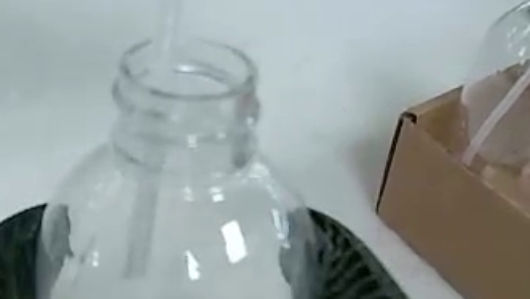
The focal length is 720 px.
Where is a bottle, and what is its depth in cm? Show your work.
Location: (174, 245)
Endpoints: (37, 269), (308, 269)
Span in pixels = 308 − 37 = 271 px
True span ≈ 4.7 cm
Depth = focal length × true span / span in pixels = 720 × 4.7 / 271 = 12.5 cm
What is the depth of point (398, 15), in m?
0.392
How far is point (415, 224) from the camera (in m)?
0.254
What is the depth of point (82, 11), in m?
0.389
